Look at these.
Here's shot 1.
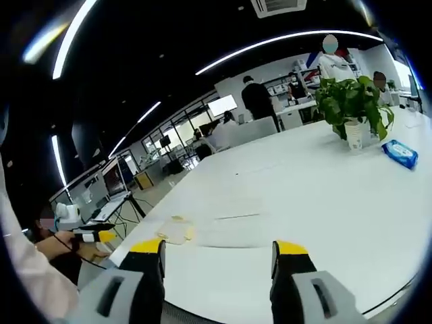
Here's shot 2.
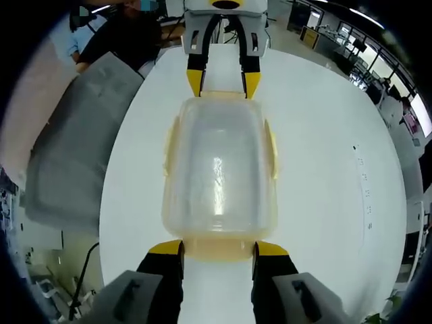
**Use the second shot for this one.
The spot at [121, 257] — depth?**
0.6 feet

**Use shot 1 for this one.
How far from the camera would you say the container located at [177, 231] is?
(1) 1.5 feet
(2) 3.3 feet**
1

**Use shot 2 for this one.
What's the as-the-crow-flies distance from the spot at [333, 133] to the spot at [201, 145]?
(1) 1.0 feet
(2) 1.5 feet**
1

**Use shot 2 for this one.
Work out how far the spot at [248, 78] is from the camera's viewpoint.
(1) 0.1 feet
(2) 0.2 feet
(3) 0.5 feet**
3

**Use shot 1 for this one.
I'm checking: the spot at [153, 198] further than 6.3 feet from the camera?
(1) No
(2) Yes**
2

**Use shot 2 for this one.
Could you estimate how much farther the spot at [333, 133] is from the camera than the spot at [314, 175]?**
0.1 feet

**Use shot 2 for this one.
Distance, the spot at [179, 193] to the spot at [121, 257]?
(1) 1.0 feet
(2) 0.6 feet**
2

